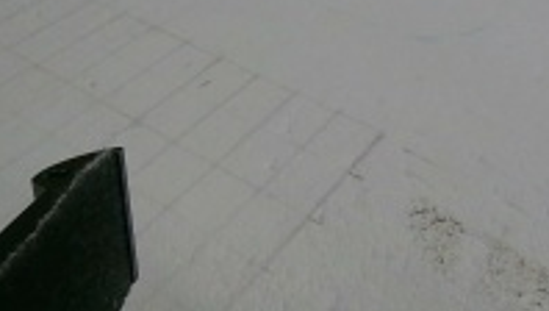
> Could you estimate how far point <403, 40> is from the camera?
roughly 26.2 cm
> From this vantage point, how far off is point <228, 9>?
roughly 28.1 cm
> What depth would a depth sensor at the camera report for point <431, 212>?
roughly 19.3 cm
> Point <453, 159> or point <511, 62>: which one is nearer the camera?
point <453, 159>
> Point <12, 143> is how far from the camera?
roughly 22.2 cm
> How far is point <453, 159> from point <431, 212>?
roughly 2.7 cm
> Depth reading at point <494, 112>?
roughly 22.7 cm
